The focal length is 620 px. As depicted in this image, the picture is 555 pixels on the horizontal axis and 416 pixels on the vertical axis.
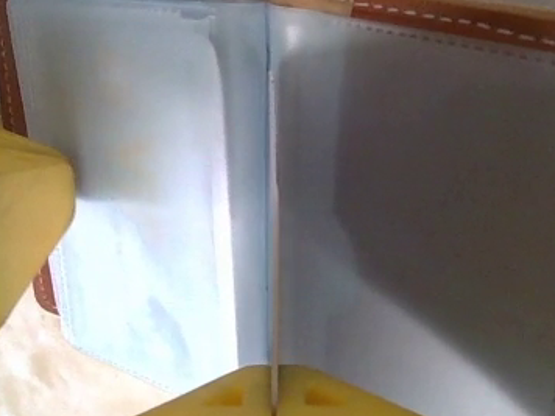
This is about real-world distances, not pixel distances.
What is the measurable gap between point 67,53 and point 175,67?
31 mm

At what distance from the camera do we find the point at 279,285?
133mm

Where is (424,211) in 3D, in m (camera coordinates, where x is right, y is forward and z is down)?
(0.026, 0.110, 0.000)

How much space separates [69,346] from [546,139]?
16.2cm

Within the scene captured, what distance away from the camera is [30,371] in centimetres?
22.0

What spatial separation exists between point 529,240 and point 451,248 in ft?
0.044

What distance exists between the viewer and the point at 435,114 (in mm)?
102

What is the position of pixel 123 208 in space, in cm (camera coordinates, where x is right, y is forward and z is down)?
(-3.5, 14.0, 0.0)

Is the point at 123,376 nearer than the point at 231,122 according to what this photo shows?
No

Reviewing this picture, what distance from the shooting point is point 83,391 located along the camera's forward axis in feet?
0.679

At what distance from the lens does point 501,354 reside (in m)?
0.114

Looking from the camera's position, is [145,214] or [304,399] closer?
[304,399]

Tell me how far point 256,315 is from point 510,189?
0.060 meters

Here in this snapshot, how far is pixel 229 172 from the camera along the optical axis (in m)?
0.120

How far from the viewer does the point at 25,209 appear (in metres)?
0.122

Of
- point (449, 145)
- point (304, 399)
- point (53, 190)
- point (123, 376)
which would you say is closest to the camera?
point (304, 399)

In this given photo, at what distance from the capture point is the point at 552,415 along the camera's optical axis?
11.4cm

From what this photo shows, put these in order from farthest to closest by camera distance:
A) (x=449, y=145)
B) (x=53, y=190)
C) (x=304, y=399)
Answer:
1. (x=53, y=190)
2. (x=449, y=145)
3. (x=304, y=399)

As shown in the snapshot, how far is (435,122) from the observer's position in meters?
0.103

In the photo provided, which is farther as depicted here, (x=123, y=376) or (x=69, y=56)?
(x=123, y=376)

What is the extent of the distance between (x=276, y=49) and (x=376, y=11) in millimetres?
21

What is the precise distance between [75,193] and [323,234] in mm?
63

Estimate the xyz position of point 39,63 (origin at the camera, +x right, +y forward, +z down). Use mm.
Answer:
(-55, 139, -34)
